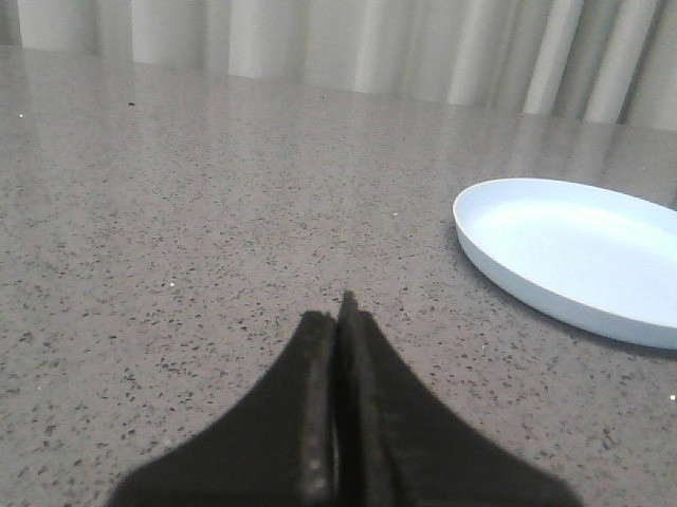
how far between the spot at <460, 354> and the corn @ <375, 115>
Not in frame.
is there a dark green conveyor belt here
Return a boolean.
False
Give the 3D distance separating the spot at <22, 256> and the plate @ <577, 257>.
32.3 centimeters.
Can you tell me whether the spot at <618, 409> or the spot at <622, 55> is closer to the camera?
The spot at <618, 409>.
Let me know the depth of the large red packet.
No large red packet in this image.
